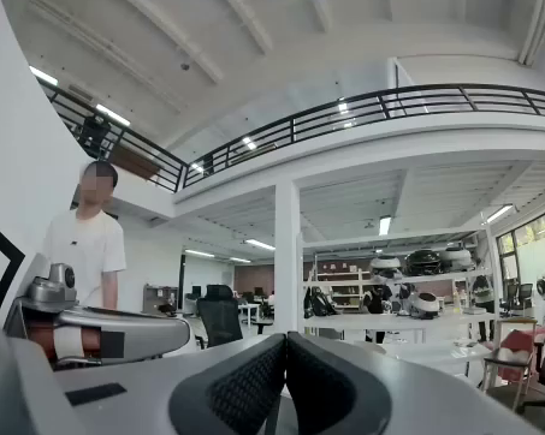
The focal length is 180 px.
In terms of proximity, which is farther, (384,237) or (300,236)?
(300,236)

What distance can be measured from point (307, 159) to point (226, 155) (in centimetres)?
174.4

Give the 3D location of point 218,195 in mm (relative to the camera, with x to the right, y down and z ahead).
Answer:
(-813, -343, 2721)

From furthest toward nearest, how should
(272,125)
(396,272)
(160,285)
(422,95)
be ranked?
(160,285), (272,125), (422,95), (396,272)

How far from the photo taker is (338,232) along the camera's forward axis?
15.106 feet

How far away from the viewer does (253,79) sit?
3650 mm

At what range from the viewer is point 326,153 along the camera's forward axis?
2.000m

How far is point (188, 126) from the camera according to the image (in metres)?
4.441

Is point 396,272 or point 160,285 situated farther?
point 160,285

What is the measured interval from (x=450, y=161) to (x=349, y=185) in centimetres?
135.4

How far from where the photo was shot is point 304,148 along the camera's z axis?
6.753ft

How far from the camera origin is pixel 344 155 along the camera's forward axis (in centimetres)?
187.7

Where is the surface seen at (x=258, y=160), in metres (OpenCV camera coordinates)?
(-0.192, -0.750, 2.374)

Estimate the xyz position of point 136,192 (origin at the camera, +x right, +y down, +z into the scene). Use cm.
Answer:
(-230.3, -47.3, 276.2)

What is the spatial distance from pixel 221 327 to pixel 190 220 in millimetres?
2839

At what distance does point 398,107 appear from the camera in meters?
1.901

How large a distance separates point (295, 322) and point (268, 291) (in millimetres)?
4282

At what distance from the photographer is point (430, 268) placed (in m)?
1.207

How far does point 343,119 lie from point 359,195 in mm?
1189

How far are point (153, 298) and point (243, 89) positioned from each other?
200.88 inches

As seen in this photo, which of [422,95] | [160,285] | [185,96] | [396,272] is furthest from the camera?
[185,96]

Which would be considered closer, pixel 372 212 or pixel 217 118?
pixel 372 212

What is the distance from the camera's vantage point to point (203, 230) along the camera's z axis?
4562 mm
